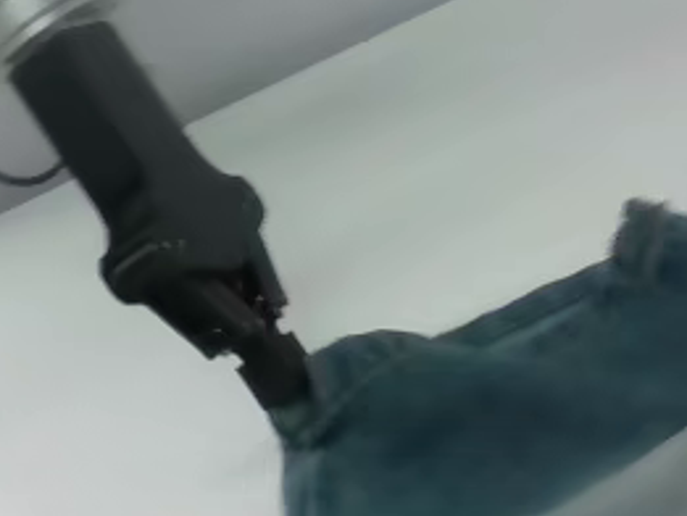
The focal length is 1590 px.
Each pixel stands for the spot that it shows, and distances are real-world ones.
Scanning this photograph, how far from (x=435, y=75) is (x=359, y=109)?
0.042m

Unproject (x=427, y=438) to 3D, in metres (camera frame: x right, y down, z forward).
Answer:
(0.027, 0.058, 0.525)

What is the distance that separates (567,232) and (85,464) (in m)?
0.203

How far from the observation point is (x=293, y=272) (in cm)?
67.1

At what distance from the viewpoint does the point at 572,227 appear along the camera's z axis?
617mm

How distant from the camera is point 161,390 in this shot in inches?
24.65

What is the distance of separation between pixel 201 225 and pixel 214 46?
0.418 metres

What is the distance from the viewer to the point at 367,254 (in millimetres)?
661

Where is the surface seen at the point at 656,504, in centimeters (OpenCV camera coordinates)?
(8.8, 6.9, 46.5)

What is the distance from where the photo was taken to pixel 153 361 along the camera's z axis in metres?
0.650

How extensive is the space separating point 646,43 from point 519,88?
0.060 metres

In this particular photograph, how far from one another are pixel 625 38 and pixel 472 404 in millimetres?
284

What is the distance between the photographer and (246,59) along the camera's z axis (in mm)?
888

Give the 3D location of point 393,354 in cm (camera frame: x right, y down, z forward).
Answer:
(1.7, 3.3, 56.1)

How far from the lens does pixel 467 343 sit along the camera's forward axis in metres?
0.571

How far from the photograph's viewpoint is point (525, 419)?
518 millimetres

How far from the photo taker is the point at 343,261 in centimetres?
66.4

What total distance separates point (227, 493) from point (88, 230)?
0.279 metres
